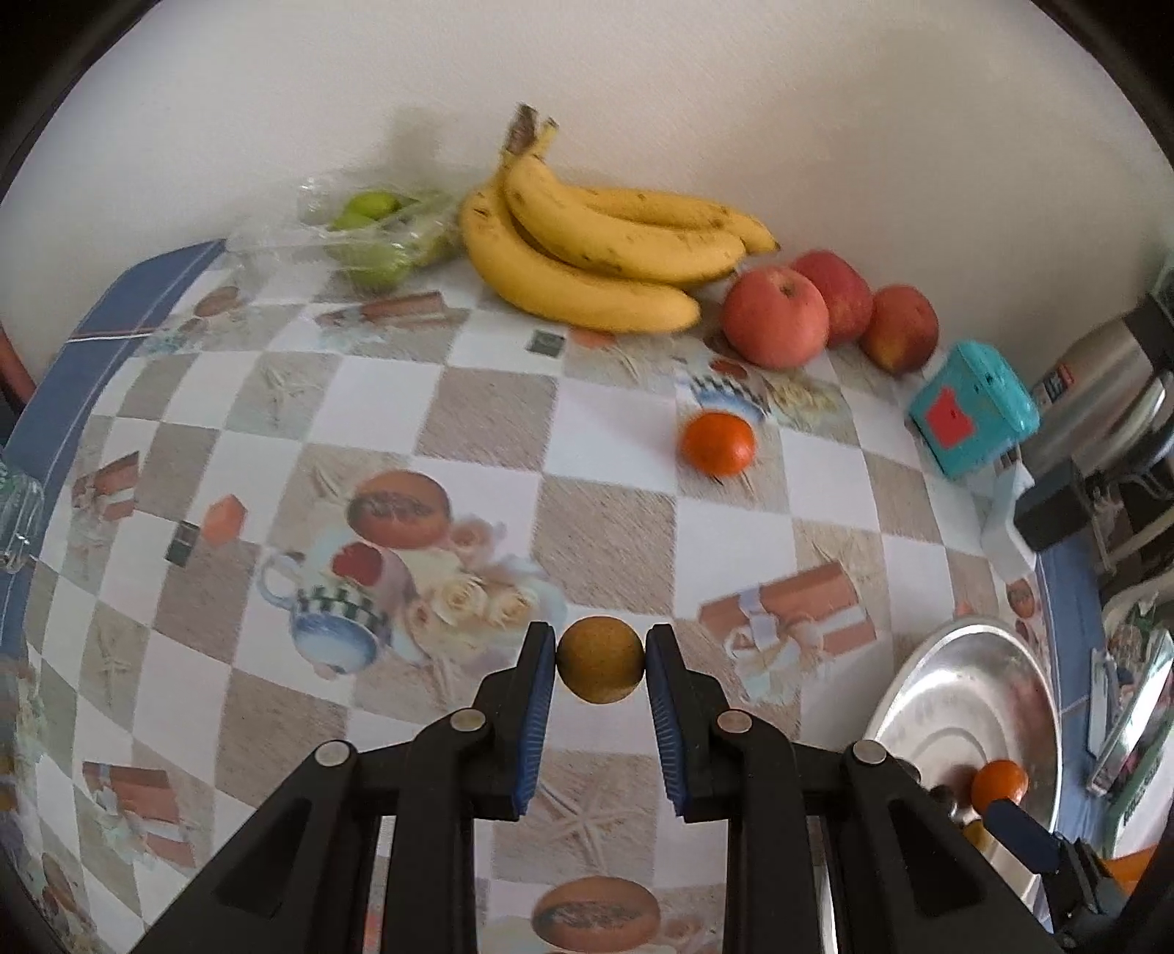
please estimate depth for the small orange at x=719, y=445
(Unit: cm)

20.9 cm.

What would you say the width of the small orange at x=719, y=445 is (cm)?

3.7 cm.

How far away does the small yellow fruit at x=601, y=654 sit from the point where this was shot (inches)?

4.6 in.

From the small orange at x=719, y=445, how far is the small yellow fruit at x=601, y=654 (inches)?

5.1 in.

